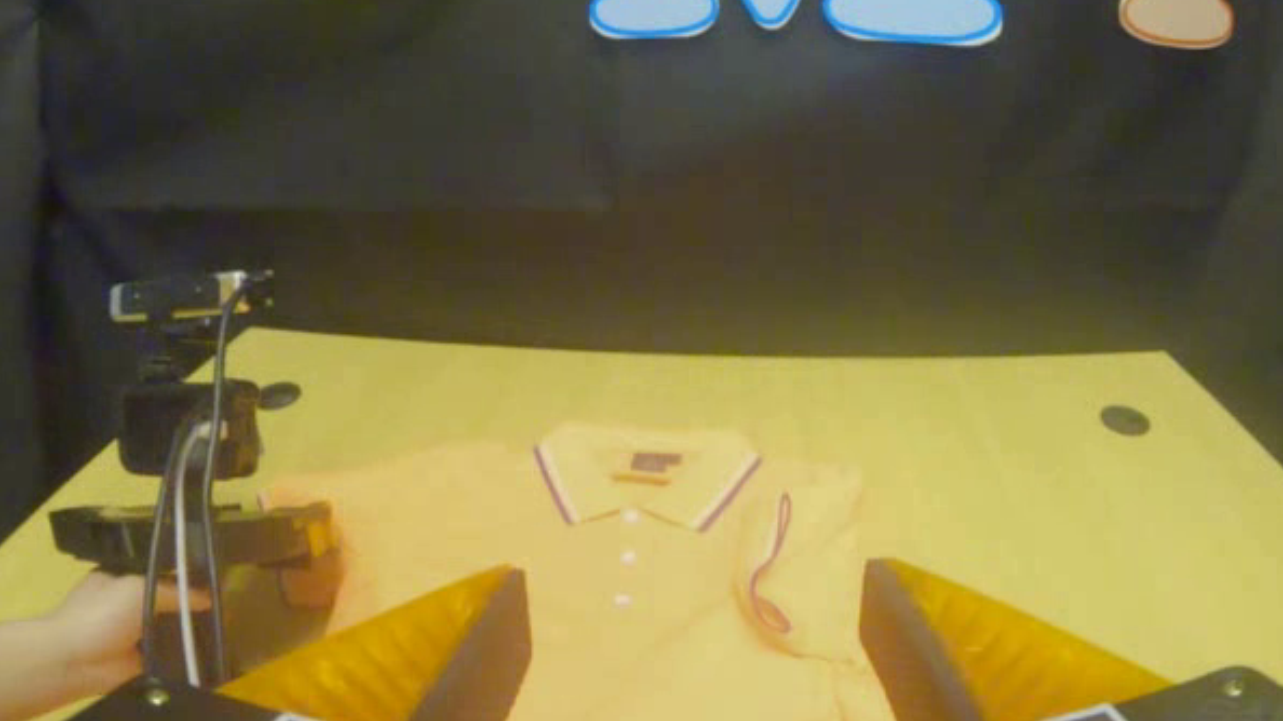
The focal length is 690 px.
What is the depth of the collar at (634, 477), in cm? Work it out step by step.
Physical size ≈ 15.4 cm
Opposite edges: (544, 474), (744, 482)
Size in pixels = √((744 - 544)² + (482 - 474)²) = 200 px
Distance = focal length · physical size / size in pixels = 690 · 15.4 / 200 = 53.1 cm
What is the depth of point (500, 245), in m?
0.652
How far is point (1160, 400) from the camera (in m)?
0.582
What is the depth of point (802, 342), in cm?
69.6
